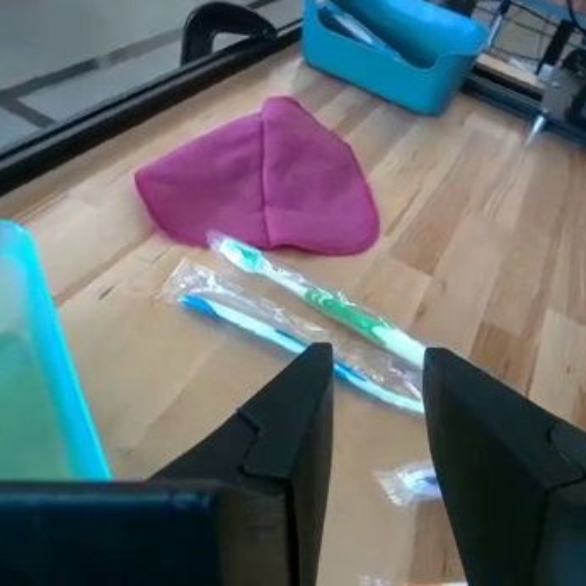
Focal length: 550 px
Would you say the toothbrush at <247, 259> is left or right of the gripper?
Left.

What's the forward offset of the toothbrush at <247, 259> from the fingertips along the tool axis?
About 10 inches.

